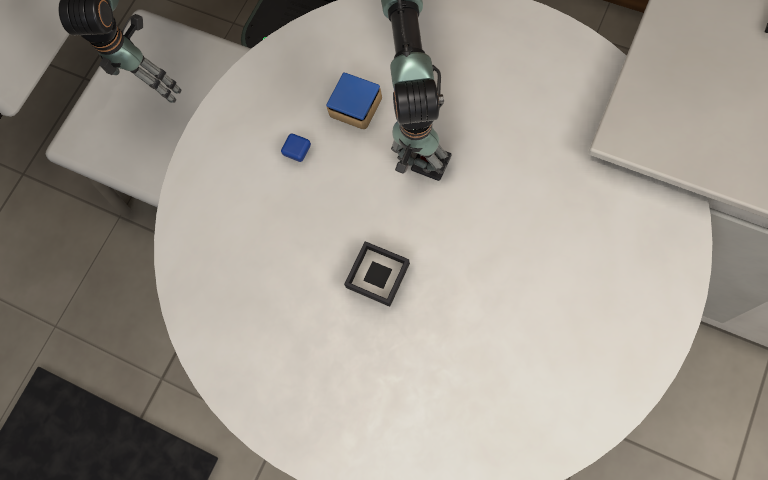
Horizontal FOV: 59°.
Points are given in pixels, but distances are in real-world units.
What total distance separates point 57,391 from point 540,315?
5.053 ft

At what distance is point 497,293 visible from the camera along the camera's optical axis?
128.8 cm

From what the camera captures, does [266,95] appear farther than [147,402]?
No

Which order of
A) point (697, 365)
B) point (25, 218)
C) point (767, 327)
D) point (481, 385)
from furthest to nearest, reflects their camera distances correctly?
point (25, 218) → point (697, 365) → point (767, 327) → point (481, 385)

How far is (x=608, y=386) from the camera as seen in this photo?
4.000ft

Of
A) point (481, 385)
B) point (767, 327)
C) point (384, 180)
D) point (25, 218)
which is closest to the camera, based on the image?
point (481, 385)

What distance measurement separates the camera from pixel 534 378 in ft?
4.050

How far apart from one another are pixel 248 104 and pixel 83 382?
1.142 m

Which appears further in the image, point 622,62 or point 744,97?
point 622,62

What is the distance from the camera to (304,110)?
144.5cm

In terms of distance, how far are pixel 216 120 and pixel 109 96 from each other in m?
0.528

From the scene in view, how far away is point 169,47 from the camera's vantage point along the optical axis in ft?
6.039

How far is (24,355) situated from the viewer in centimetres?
212.0

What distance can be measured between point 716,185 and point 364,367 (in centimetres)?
73.9

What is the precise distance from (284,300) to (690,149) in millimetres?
829

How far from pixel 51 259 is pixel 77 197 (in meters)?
0.223

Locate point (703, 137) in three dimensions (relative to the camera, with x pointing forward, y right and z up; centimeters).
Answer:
(129.5, 61.0, 19.6)

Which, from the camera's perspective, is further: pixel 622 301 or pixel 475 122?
pixel 475 122

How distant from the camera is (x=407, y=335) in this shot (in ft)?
4.194

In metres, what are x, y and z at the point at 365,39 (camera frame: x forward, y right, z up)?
(1.487, -0.041, 0.439)

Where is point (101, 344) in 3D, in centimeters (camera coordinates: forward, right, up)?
(211.0, -87.9, -32.5)

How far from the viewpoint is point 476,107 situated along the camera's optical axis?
1.413 metres

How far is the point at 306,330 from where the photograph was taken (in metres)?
1.298
